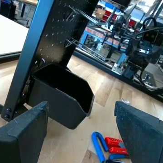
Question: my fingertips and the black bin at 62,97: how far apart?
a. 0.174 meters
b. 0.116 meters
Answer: b

